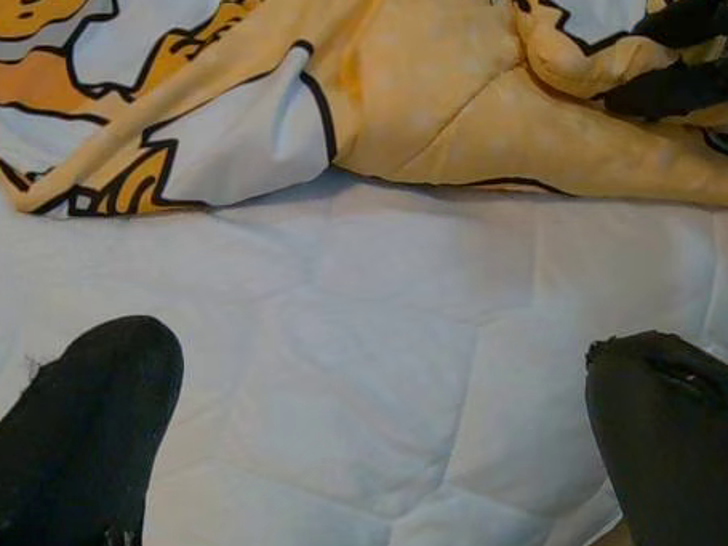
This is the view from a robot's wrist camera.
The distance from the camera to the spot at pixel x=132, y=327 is 0.09 metres.
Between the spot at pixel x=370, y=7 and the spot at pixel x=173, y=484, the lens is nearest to the spot at pixel x=173, y=484.
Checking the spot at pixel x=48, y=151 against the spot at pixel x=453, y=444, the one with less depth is the spot at pixel x=453, y=444.
